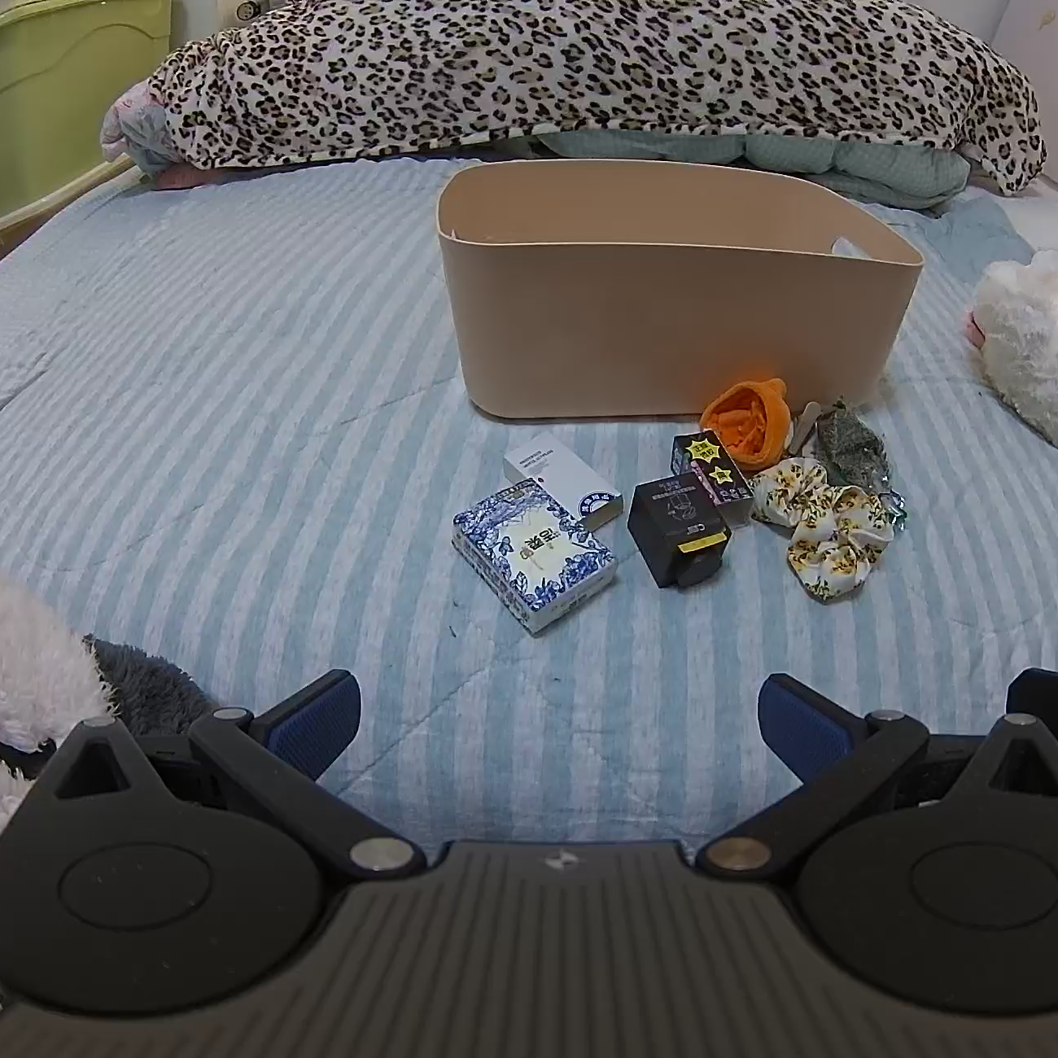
### Is it false that the floral scrunchie sits left of the photo's centre?
yes

### Going by the picture, should the floral scrunchie be shifted left or right to make it more off-centre?
right

### If the image were rotated by two quarter turns, would the grey-green packet near (849, 443) sit on the left or right?
left

